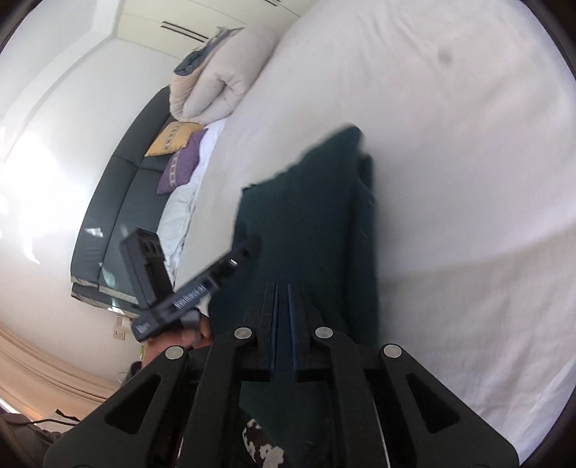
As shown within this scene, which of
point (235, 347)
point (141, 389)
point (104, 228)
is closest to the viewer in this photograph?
point (141, 389)

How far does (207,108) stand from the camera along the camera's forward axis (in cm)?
104.3

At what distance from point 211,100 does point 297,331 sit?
4.026 ft

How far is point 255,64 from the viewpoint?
85.0 cm

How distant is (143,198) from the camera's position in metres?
1.47

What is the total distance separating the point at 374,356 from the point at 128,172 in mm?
2000

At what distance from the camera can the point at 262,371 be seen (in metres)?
0.06

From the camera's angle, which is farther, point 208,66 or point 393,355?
point 208,66

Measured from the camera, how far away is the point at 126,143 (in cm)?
147.4

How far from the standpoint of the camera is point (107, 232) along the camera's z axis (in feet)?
4.30

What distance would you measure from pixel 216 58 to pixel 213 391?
112.6cm

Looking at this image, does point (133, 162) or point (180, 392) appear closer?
point (180, 392)

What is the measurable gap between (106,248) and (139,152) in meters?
0.85

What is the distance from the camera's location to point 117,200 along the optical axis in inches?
53.92

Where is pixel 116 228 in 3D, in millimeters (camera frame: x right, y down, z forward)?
(-1310, -35, 1352)

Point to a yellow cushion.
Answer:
[173,138]

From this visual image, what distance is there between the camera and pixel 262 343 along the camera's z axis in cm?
7.3

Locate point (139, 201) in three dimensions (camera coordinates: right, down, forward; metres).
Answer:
(-1.147, -0.245, 1.455)
